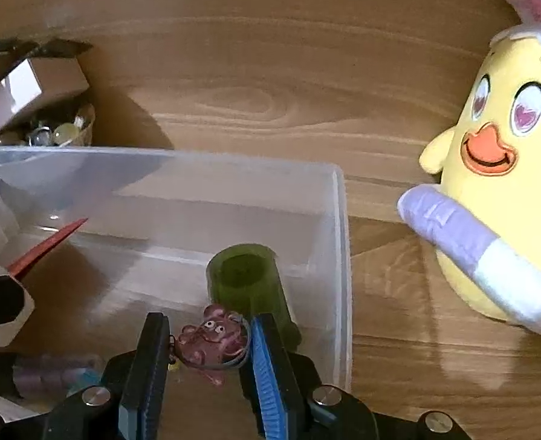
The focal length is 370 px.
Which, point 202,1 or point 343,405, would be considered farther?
point 202,1

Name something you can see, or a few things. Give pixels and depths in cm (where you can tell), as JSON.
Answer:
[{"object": "clear plastic bin", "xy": [337, 256]}, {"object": "small pink animal charm", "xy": [213, 344], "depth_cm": 12.1}, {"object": "dark green cylinder", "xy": [252, 283], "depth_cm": 18.7}, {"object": "roll", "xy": [16, 320], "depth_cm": 12.3}]

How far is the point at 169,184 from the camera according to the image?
217 millimetres

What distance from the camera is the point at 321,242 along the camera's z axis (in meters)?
0.21

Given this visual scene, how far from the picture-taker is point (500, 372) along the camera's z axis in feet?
0.61

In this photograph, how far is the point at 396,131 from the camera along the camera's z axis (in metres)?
0.29

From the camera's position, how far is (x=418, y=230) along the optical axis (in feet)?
0.66

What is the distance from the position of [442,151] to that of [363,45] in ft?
0.33

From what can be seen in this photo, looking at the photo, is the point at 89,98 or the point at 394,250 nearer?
the point at 394,250

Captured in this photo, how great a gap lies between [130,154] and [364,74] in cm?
18.4

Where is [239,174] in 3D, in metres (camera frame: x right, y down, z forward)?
(-0.017, -0.026, 0.208)

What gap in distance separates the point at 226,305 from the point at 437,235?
11.3 cm

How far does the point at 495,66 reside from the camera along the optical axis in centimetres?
17.6

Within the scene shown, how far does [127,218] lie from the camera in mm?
240

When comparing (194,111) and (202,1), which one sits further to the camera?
(194,111)

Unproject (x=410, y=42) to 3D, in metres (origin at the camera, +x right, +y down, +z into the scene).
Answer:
(0.109, -0.131, 0.245)

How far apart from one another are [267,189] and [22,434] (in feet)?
0.57

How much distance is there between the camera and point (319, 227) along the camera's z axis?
22.3 cm
